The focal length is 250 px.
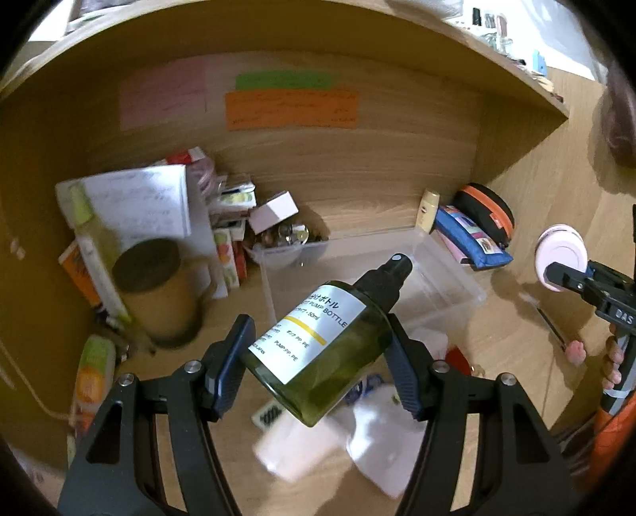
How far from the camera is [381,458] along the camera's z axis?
0.17 m

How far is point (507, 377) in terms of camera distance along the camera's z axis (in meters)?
0.06

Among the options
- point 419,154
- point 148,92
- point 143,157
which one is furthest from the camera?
point 419,154

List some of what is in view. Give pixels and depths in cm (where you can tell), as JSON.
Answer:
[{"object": "dark green pump bottle", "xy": [321, 349], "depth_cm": 8.6}, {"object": "pink case", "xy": [561, 258]}, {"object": "brown mug", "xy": [158, 293], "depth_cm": 20.4}, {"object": "clear plastic bin", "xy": [449, 285]}]

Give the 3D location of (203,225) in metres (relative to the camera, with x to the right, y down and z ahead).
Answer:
(-0.122, -0.034, 0.238)

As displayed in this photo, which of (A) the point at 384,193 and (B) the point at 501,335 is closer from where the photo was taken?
(B) the point at 501,335

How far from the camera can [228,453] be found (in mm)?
173

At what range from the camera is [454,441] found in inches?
1.67

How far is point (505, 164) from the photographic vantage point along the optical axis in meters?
0.40

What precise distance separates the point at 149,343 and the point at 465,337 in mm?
442

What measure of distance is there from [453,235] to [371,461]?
0.43 metres

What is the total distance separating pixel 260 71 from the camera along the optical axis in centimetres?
25.2

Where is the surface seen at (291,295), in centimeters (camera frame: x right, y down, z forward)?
(-3.9, 5.5, 35.6)

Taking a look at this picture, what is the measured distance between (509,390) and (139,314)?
0.31 meters

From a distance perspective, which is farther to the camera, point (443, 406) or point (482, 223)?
point (482, 223)

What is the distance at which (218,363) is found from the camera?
77 mm

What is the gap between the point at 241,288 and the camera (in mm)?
358

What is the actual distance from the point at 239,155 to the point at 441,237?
432 millimetres
